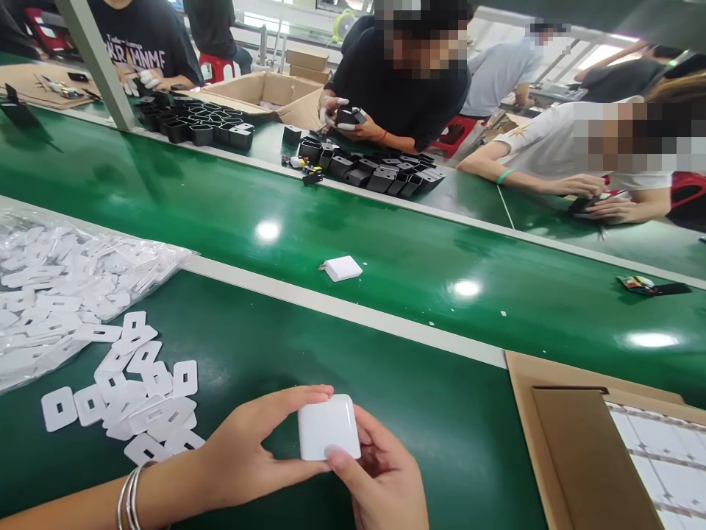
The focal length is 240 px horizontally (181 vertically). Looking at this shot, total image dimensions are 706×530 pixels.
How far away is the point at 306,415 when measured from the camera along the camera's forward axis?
0.211m

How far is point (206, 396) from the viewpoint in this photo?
26.5 centimetres

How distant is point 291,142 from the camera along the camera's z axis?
75.2cm

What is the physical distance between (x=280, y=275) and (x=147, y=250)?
225 mm

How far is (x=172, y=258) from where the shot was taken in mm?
333

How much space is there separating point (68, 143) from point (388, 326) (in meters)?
1.059

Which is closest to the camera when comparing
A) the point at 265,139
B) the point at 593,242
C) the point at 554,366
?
the point at 554,366

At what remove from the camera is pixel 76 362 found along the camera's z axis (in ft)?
0.747

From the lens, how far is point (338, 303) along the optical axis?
16.26 inches

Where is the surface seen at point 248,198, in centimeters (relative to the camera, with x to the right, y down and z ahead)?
(-28.3, -24.3, 61.8)

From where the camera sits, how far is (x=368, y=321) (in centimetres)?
40.9

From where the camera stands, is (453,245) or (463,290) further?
(453,245)

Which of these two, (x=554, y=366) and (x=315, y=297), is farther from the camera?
(x=554, y=366)

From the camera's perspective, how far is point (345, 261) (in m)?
0.450

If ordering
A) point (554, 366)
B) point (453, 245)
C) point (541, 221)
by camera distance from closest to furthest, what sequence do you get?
point (554, 366), point (453, 245), point (541, 221)

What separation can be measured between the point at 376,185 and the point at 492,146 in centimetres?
54.5

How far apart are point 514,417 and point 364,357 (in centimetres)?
22.1

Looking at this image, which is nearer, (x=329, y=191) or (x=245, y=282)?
(x=245, y=282)

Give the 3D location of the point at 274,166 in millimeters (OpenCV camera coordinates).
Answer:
(-220, -372, 655)

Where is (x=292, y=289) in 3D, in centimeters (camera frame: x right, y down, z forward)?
(-9.9, 5.3, 39.0)

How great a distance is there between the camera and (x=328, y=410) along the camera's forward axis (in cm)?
21.7

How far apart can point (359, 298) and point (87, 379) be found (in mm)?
401

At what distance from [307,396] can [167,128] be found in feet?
2.770
